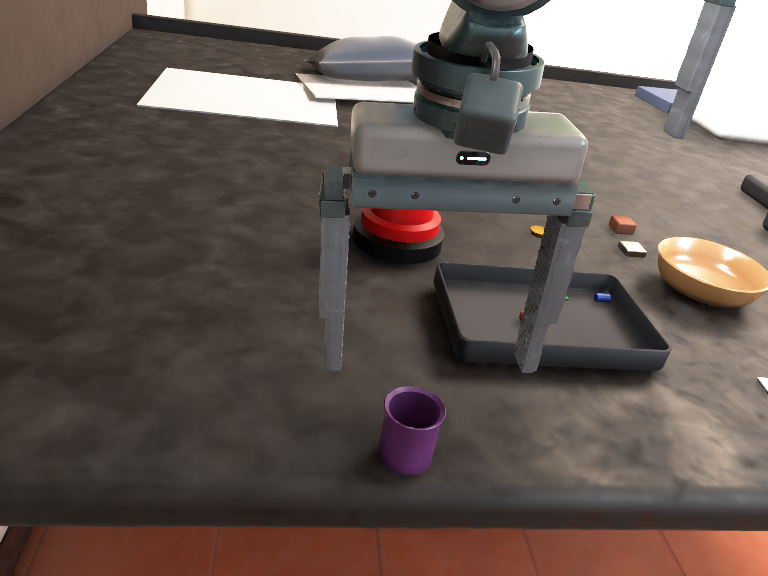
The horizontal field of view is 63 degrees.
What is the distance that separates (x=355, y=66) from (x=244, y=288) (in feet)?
2.871

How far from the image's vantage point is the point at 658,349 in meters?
0.648

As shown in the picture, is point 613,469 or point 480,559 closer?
point 613,469

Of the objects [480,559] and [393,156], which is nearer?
[393,156]

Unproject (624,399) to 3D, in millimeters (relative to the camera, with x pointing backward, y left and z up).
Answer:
(-602, -231, -107)

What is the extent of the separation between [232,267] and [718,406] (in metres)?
0.525

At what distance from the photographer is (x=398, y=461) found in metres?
0.481

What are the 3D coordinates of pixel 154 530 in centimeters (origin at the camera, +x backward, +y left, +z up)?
(-122.9, 45.0, -47.5)

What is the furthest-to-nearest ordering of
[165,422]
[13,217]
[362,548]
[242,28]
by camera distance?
[242,28] > [362,548] > [13,217] > [165,422]

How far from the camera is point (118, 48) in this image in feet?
4.723

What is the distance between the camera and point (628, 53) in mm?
2630

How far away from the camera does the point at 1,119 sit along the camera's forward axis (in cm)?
95.3

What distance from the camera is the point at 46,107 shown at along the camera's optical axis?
41.55 inches

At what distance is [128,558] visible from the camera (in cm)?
117.3

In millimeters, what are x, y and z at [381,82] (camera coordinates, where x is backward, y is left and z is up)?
(-1473, 6, 483)

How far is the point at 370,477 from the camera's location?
1.574ft

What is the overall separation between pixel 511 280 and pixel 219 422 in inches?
15.10

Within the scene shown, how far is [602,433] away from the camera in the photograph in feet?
1.828

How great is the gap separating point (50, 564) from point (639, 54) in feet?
8.843

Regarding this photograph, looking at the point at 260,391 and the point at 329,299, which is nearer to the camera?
the point at 329,299

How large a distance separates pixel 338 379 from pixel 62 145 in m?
0.638

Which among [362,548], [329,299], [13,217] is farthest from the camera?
[362,548]

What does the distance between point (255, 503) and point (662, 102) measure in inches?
62.46
